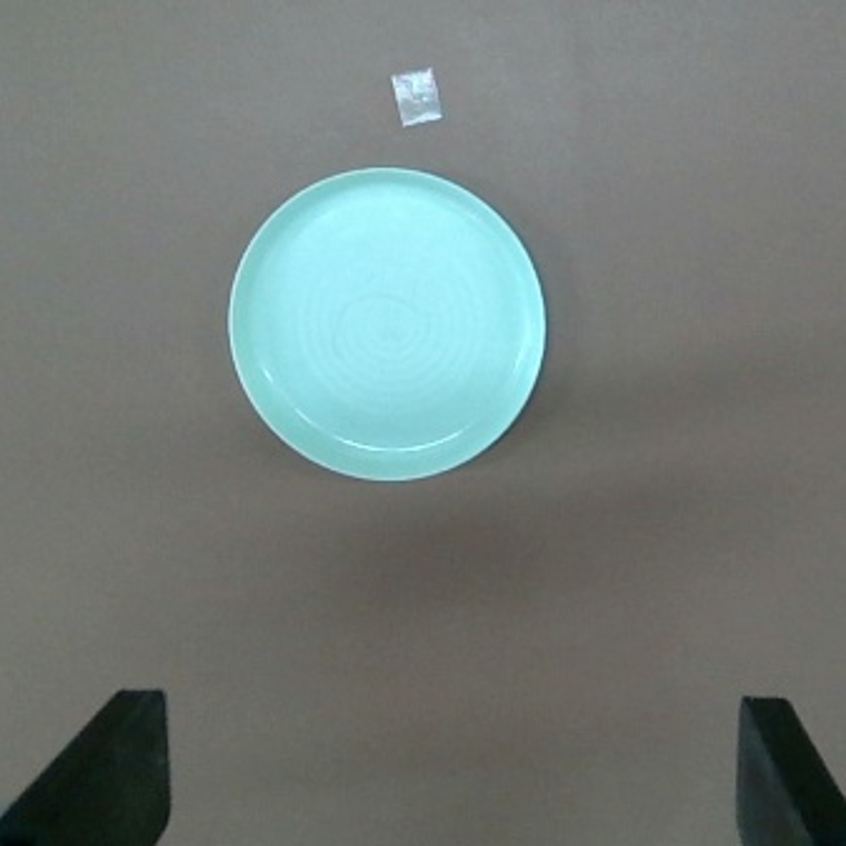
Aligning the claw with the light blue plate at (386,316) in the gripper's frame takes 7.0 centimetres left and 4.6 centimetres up.
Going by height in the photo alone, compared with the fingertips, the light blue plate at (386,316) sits higher.
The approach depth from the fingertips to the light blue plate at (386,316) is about 42.5 centimetres.
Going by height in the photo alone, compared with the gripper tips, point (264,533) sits higher.
